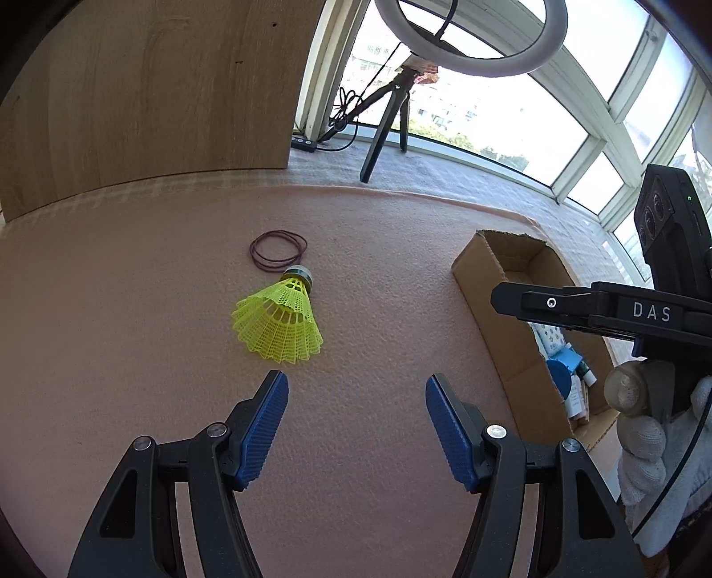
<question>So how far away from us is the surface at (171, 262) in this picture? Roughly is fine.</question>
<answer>about 21 centimetres</answer>
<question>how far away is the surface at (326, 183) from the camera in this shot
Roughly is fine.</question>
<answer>about 35 centimetres</answer>
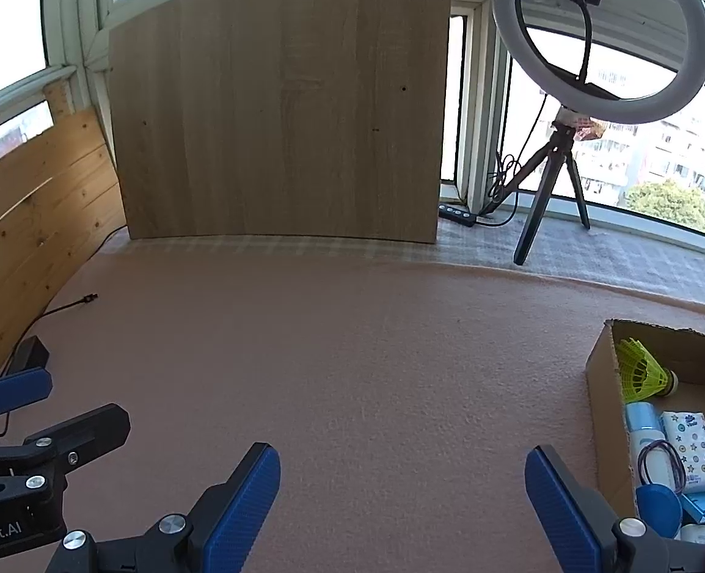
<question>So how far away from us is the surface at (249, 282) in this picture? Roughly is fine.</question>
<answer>about 42 centimetres</answer>
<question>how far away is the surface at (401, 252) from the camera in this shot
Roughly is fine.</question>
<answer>about 44 centimetres</answer>
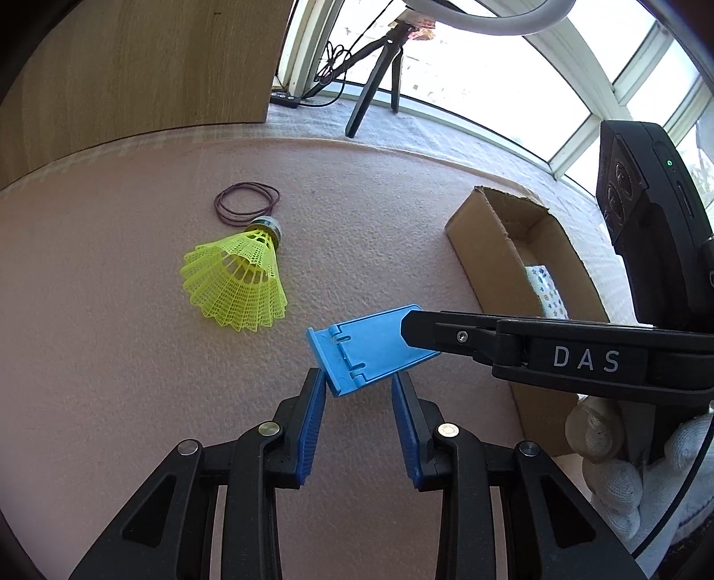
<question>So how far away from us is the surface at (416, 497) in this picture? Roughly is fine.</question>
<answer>about 15 centimetres</answer>
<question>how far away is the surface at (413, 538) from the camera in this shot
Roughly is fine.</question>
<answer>about 13 centimetres</answer>
